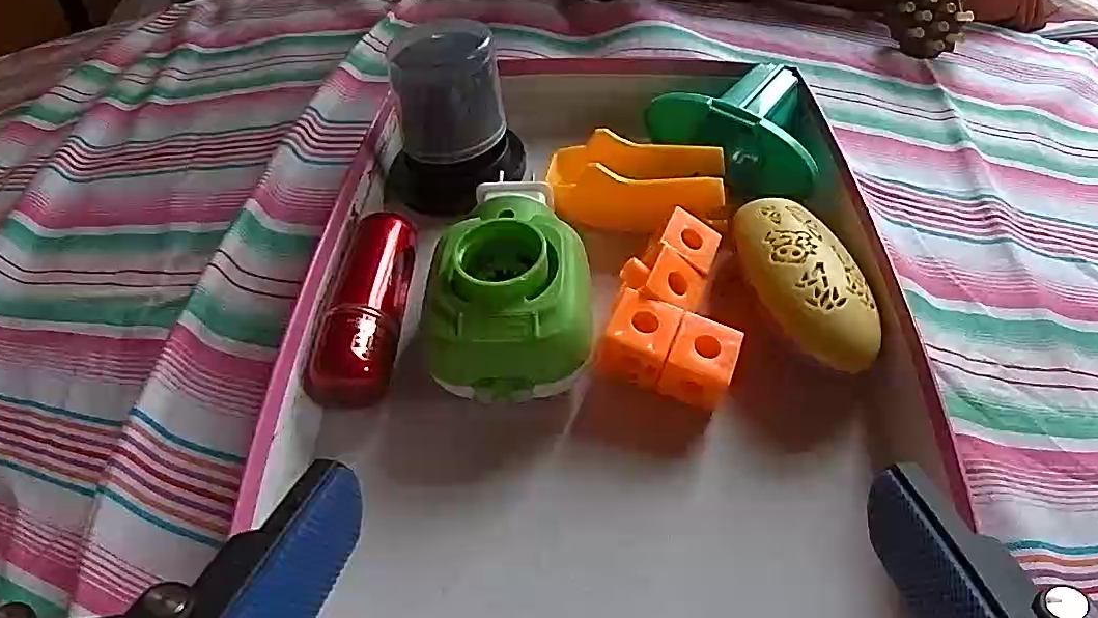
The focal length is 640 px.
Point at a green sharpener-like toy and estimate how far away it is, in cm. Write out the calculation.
Location: (508, 296)
Endpoints: (424, 297), (590, 297)
Apparent span = 590 - 424 = 166 px
Real span ≈ 4.8 cm
Depth = focal length × real span / apparent span = 640 × 4.8 / 166 = 18.5 cm
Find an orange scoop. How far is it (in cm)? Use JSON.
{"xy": [635, 178], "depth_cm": 23.9}
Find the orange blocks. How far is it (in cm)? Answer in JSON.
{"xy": [669, 315], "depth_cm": 19.0}
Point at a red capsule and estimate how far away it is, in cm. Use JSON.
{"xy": [361, 306], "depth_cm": 19.0}
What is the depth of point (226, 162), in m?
0.283
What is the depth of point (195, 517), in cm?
16.3
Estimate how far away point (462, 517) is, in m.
0.169
